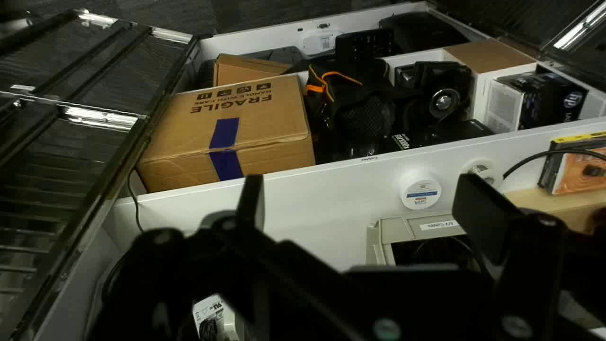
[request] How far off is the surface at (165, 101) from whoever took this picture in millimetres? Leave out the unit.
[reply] 766
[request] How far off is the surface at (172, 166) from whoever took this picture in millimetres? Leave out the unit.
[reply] 627
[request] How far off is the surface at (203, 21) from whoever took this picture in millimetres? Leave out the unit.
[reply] 1266
